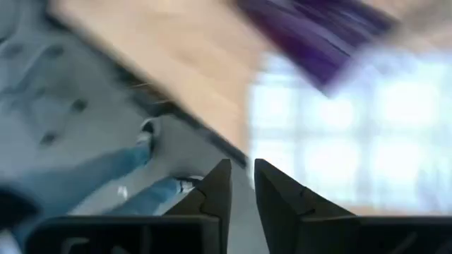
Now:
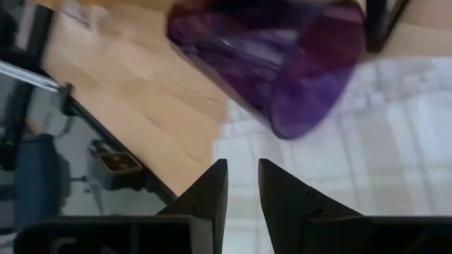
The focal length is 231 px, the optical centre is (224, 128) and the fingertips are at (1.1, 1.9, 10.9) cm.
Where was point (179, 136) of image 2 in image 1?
[210, 74]
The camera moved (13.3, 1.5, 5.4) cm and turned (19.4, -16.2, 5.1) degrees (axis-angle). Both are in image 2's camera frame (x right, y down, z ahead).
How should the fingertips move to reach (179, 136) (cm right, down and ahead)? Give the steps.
Match in image 1: (210, 74)
Lens distortion: small
Without the rotation = (210, 74) rotated by (-19.4, 16.2, -5.1) degrees = (275, 152)
Shift in x = 275 - 179 = 96 px
Pixels from centre = 275 - 224 = 51 px
Depth = (focal length * move right - pixels from centre * move ahead) / shift = (231 * 13.3 - 51 * 5.4) / 96 = (3072.3 - 275.4) / 96 = 2796.9 / 96 = 29.1 cm
Right of the camera = (x - centre x) * depth / focal length = (179 - 224) * 29.1 / 231 = -5.7 cm
Down from the camera = (y - centre y) * depth / focal length = (136 - 128) * 29.1 / 231 = 1.0 cm
From the fingertips = (right, down, depth) - fingertips = (-5.7, 1.0, 29.1) - (1.1, 1.9, 10.9) = (-6.8, -0.9, 18.2) cm
Between the fingers? no
